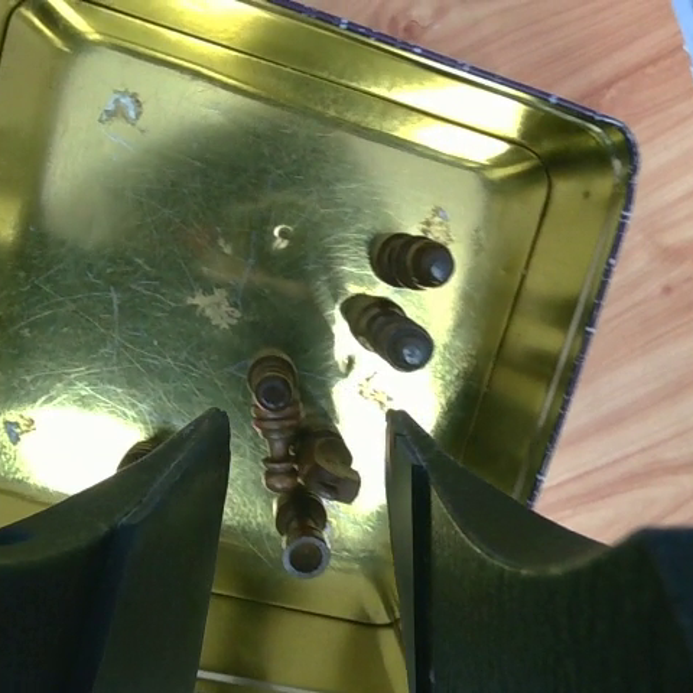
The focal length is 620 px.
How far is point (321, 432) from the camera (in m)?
0.198
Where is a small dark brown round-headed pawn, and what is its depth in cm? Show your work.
Pixel: (410, 259)
Edges: (412, 236), (412, 288)
Size in pixels = 288 − 236 = 52 px
Real size ≈ 1.4 cm
Depth = focal length × real size / size in pixels = 620 × 1.4 / 52 = 16.7 cm
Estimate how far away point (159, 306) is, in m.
0.193
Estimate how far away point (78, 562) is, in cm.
6.1
